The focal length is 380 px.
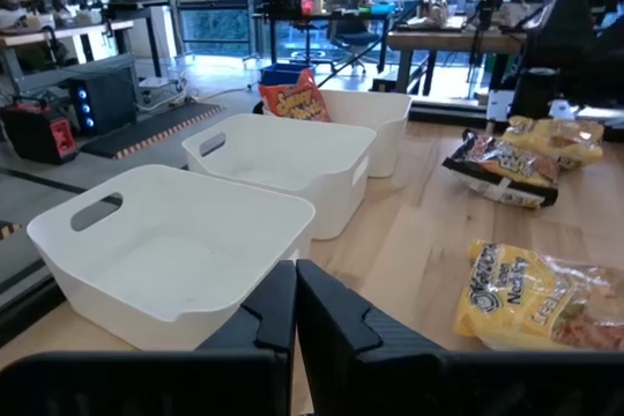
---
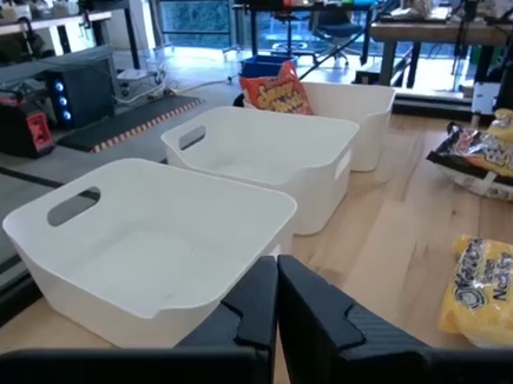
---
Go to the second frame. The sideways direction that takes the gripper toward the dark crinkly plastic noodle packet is right.
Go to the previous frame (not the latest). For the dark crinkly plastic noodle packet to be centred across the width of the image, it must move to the left.
